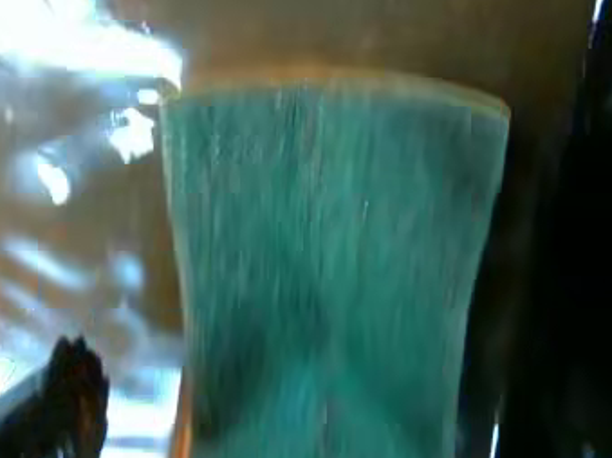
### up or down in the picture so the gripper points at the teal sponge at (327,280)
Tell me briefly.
Shift up, then it points at the teal sponge at (327,280).

